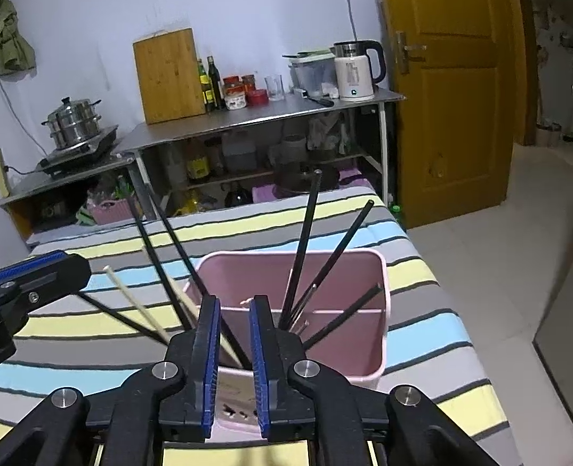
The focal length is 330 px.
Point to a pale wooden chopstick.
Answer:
(136, 303)

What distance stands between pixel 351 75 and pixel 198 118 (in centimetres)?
70.1

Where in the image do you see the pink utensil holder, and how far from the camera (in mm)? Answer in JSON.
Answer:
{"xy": [346, 335], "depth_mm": 235}

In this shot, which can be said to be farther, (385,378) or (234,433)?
(385,378)

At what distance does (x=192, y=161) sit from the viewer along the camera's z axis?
59.32 inches

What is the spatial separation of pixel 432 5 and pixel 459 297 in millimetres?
1261

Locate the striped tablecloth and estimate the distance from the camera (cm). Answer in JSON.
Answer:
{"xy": [437, 292], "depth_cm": 37.2}

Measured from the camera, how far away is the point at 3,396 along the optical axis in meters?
0.274

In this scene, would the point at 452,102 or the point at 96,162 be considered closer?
the point at 96,162

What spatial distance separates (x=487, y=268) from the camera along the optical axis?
1.340m

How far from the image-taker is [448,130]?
1.419 m

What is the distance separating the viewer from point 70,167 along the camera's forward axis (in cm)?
113.4

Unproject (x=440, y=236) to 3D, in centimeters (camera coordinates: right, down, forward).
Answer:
(80.8, 2.5, 158.5)

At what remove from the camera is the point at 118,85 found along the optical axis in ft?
4.517

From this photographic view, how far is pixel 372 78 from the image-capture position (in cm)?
117.3

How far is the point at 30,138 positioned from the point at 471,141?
2362 mm

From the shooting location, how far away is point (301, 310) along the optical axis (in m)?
0.223

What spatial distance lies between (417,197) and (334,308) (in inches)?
57.61

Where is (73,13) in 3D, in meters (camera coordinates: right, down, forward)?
(-1.026, -1.126, 1.117)

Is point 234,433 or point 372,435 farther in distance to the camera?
point 234,433
